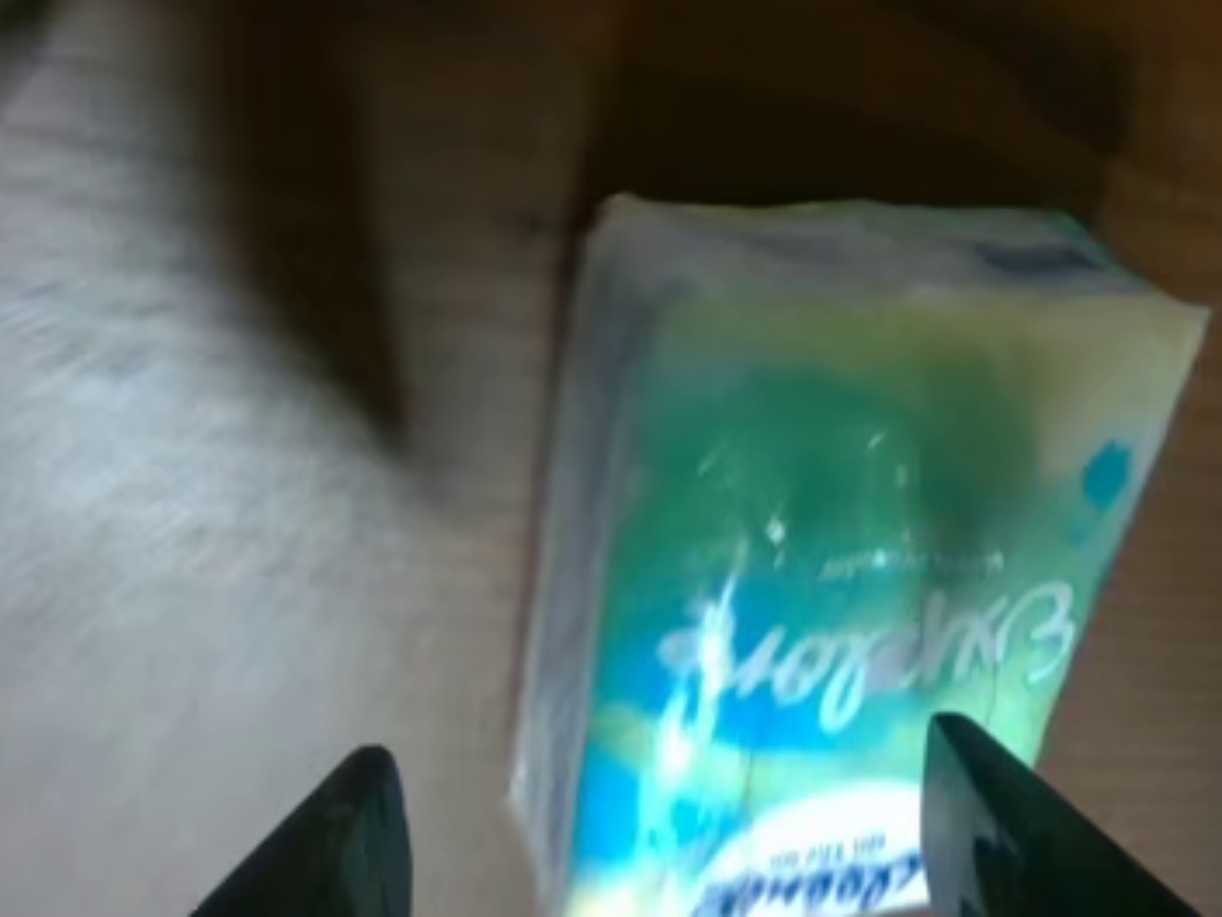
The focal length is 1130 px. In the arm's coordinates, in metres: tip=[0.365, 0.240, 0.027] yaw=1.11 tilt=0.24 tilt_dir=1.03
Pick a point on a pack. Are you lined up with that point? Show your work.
Pack: at (834, 637)
Going straight down, the gripper lands at: (630, 832)
Error right in the picture ≈ 0.017 m
Error up in the picture ≈ 0.017 m
Picture right, in the arm's axes = (cos(yaw), sin(yaw)) = (cos(1.11), sin(1.11)) = (0.445, 0.896)
Picture up, in the arm's axes = (-sin(yaw), cos(yaw)) = (-0.896, 0.445)
Move = error right · picture right + error up · picture up = 0.017 · (0.445, 0.896) + 0.017 · (-0.896, 0.445) = (-0.008, 0.023) m
Goal = tip + move = (0.365, 0.240) + (-0.008, 0.023) = (0.357, 0.263) m
Length of the move = √((-0.008)² + 0.023²) = 0.024 m
Lined up (within 0.02 m)? 0.024 ≥ 0.02, so no
